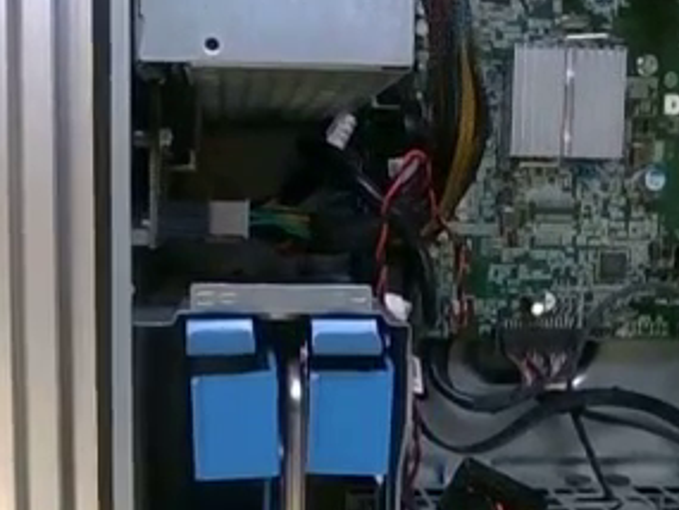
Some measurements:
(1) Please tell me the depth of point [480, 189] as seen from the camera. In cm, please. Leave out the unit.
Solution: 37.3
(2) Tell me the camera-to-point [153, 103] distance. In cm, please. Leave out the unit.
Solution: 24.2
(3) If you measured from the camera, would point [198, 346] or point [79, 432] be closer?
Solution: point [198, 346]
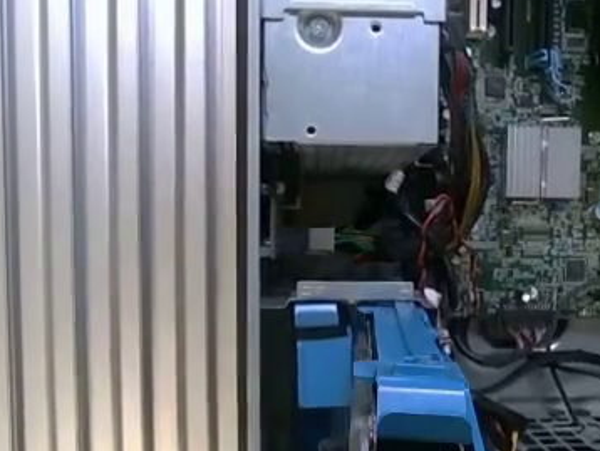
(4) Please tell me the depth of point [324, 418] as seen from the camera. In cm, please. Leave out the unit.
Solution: 26.0
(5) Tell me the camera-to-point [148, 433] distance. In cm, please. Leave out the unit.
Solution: 41.3
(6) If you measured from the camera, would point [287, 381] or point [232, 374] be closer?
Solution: point [287, 381]
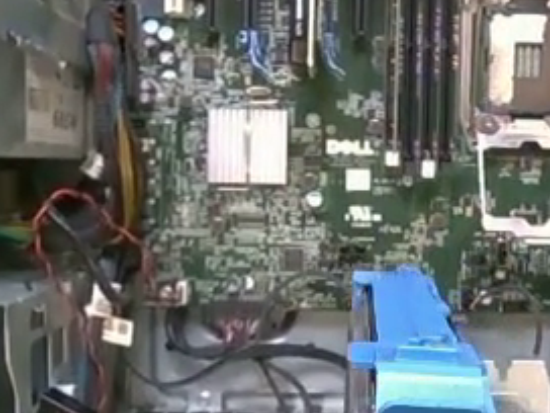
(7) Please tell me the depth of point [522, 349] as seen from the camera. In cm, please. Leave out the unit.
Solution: 46.3
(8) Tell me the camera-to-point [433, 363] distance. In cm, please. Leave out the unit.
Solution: 13.8
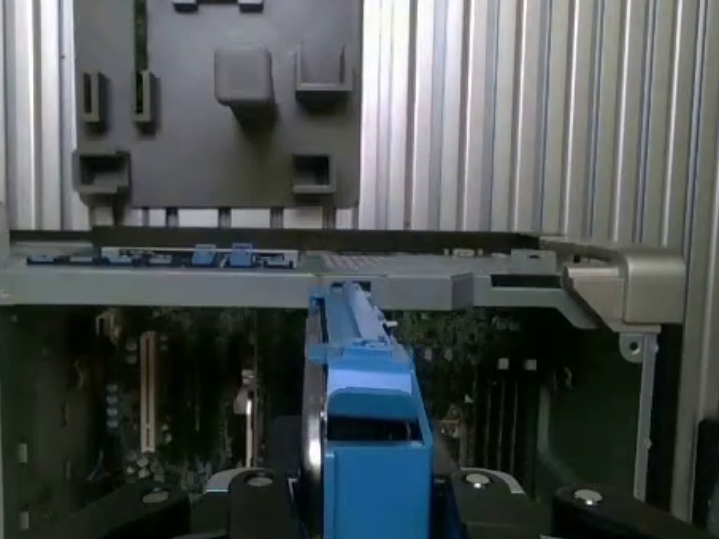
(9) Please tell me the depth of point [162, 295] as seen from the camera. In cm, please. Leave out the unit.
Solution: 29.6
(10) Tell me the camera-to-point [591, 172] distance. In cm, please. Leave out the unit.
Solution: 48.9
